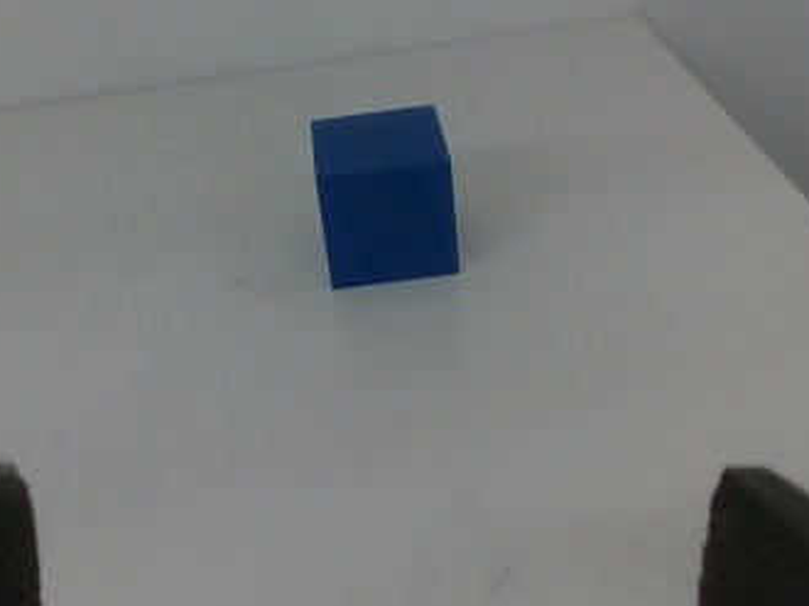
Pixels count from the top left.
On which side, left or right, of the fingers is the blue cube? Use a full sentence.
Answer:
For alignment with the blue cube, the direction of travel is right.
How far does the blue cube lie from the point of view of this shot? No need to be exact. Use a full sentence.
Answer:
As far as I can tell, the blue cube is 42 cm from the camera.
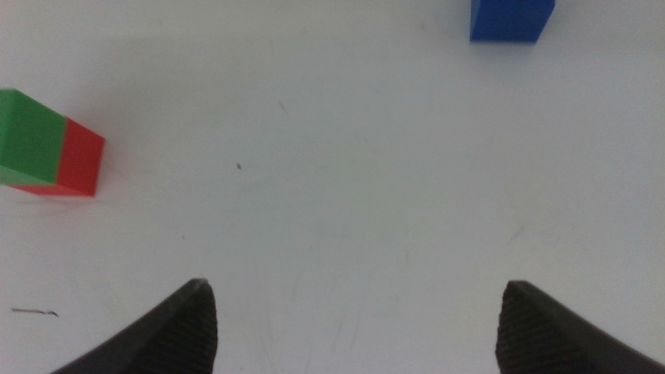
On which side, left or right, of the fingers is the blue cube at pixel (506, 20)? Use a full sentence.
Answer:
For alignment with the blue cube at pixel (506, 20), the direction of travel is right.
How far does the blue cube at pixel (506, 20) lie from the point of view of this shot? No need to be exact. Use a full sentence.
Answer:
As far as I can tell, the blue cube at pixel (506, 20) is 35 cm from the camera.
